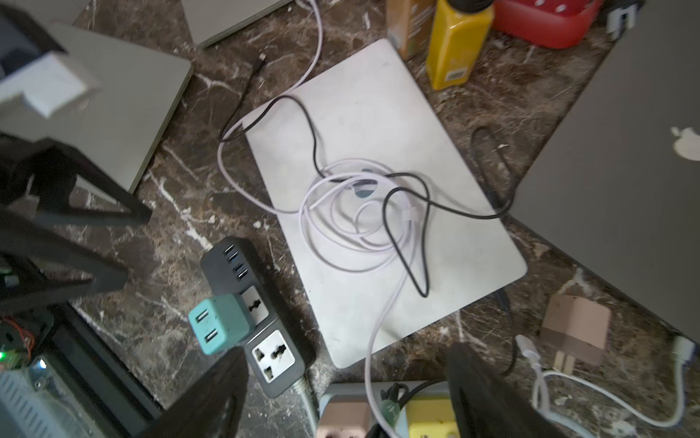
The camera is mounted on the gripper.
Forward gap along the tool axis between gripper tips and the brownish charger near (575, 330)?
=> 8.1 cm
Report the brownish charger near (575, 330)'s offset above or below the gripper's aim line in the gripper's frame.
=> down 7.9 cm
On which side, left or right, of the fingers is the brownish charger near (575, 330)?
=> right
